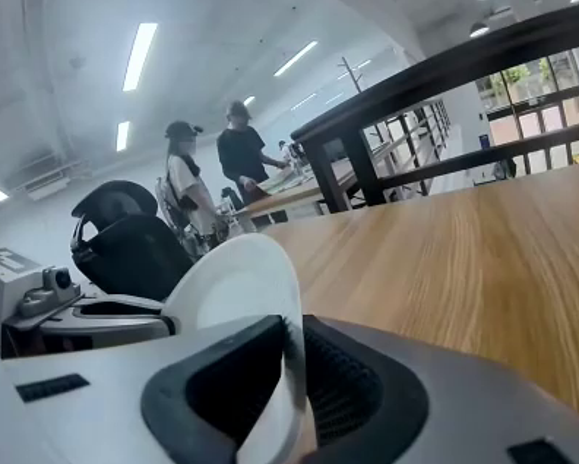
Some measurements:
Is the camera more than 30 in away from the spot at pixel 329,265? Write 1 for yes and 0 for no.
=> 0
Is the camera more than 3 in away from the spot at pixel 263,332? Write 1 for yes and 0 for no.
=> 1
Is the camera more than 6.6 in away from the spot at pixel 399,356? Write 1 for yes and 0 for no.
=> 0
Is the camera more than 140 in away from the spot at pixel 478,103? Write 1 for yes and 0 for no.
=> 1
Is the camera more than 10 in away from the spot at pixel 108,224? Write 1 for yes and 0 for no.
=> 1
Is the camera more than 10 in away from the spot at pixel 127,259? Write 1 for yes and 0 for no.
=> 1
